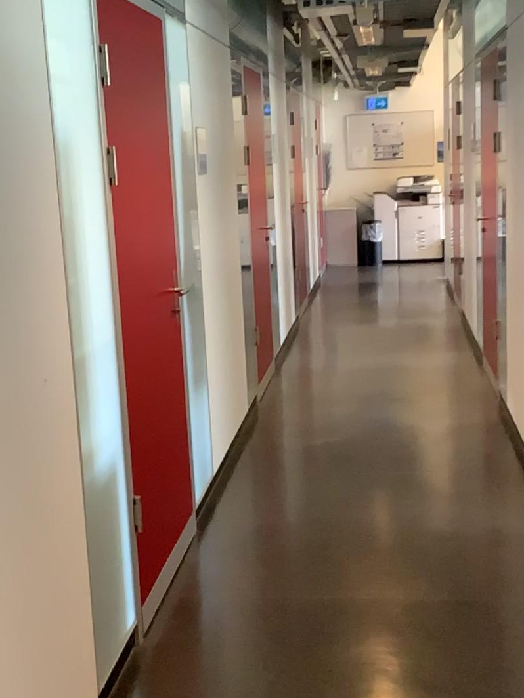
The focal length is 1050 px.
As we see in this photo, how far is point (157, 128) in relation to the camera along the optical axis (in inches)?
153

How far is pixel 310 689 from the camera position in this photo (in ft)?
10.2

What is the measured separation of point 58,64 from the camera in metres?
2.76

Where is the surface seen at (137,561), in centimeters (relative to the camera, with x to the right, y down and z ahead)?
(-42, 72, 353)

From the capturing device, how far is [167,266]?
13.0 feet

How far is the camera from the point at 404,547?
4.17m

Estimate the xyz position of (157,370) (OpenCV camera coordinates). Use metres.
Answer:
(-0.38, 0.08, 3.80)

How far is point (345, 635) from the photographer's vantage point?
3441 millimetres

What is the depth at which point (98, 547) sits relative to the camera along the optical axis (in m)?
3.02

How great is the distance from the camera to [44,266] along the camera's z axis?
2.62m

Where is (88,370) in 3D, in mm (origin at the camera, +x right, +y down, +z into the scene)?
(-489, 59, 2951)

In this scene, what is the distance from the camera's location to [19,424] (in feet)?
7.98
